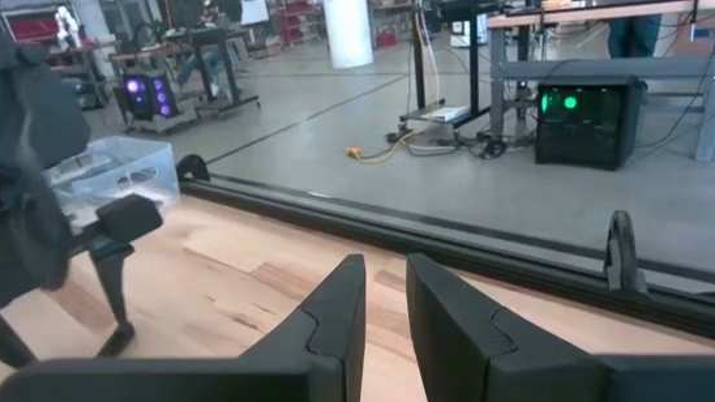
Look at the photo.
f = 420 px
Report the depth value at the surface at 114,56.
13.1 ft
Estimate the distance between the camera and the surface at 116,29.
13.4 ft
how far apart the surface at 659,221 and the surface at 108,11
15.5 ft
Can you tell how far the surface at 630,148 is from the camera?
8.2 ft
What's the extra depth of the surface at 108,11 beyond the surface at 424,162?
3.8 ft
Find the depth of the surface at 659,221.
6.3 ft
